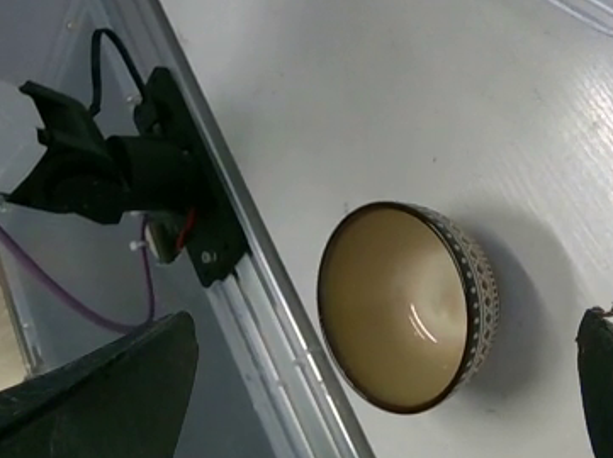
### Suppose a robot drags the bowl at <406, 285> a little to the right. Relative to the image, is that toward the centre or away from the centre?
Away from the centre

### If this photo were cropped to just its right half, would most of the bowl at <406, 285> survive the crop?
Yes

